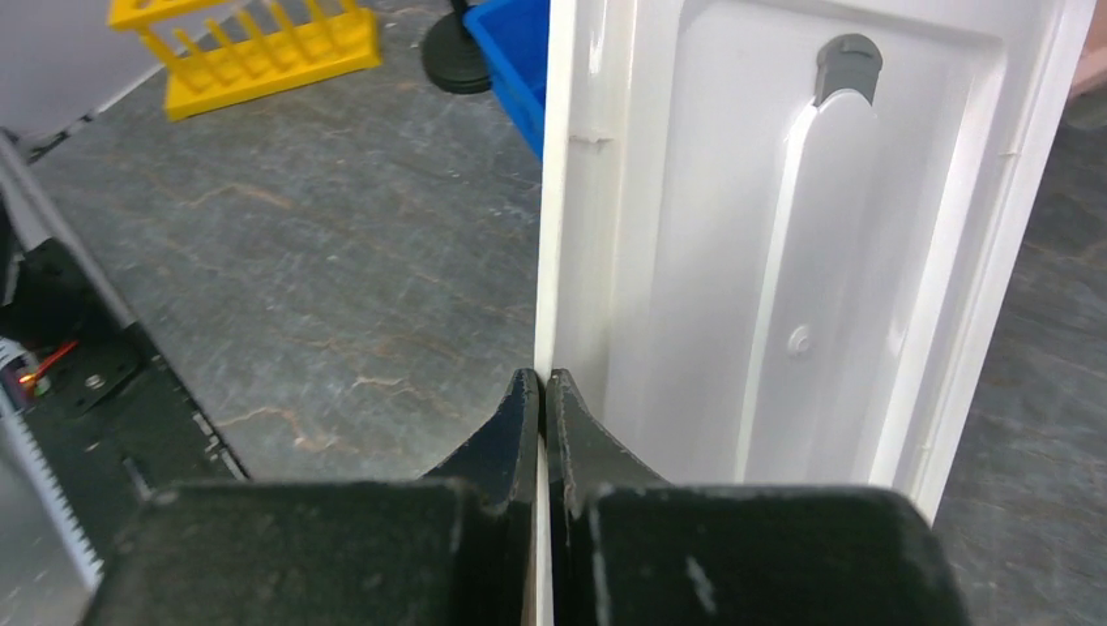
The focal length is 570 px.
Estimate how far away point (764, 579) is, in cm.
3.1
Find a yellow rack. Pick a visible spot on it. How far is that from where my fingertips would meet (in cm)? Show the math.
Where the fingertips would meet: at (544, 378), depth ≈ 15.0 cm
Yellow rack: at (302, 55), depth ≈ 57.6 cm
Ahead = object depth − fingertip depth = 57.6 − 15.0 = 42.6 cm
Right of the fingertips ≈ -25.4 cm
Down from the fingertips ≈ -28.4 cm
Total distance = √(ahead² + right² + down²) = √(42.6² + (-25.4)² + (-28.4)²) = 57.2 cm
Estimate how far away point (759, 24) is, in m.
0.149
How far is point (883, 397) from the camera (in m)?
0.201
